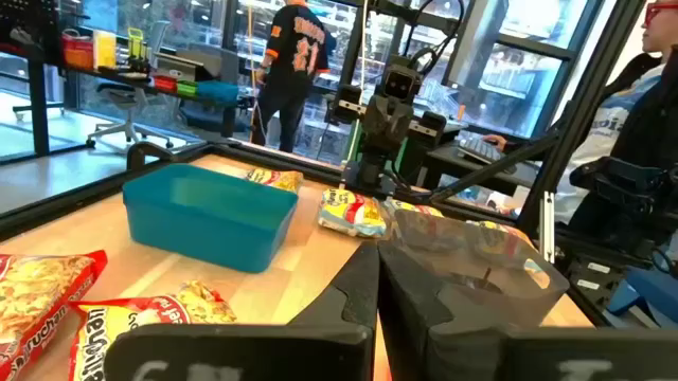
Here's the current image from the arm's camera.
The red Maruchan packet at pixel [46, 282] lies roughly two hundred seventy-nine millimetres from the fingertips.
